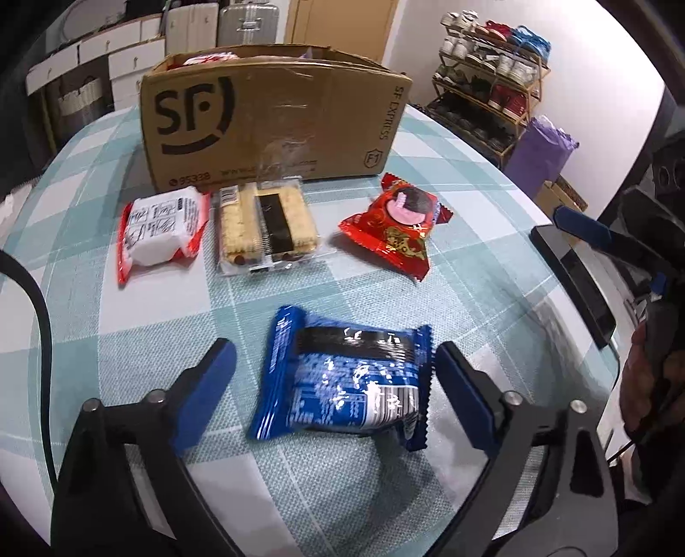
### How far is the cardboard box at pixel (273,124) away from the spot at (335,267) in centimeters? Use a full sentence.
As the crow flies, the cardboard box at pixel (273,124) to the spot at (335,267) is 10.8 cm.

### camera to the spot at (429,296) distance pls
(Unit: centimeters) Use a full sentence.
The z-distance from the camera to the spot at (429,296) is 16.4 cm.

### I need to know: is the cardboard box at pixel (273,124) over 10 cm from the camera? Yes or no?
Yes

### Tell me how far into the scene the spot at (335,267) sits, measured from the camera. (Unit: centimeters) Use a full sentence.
The spot at (335,267) is at a depth of 16.5 cm.

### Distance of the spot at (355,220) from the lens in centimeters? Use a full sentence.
The range from the camera to the spot at (355,220) is 17.4 cm.

